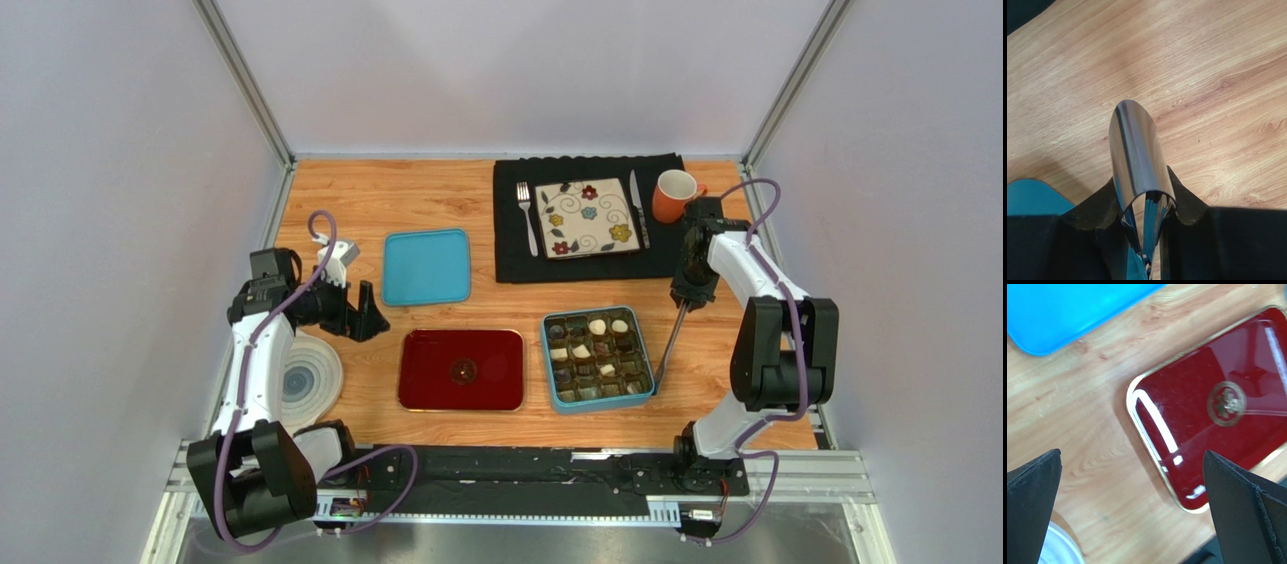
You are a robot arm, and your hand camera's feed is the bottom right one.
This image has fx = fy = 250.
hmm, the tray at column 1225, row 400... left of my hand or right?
right
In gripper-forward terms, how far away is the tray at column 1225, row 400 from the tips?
0.142 metres
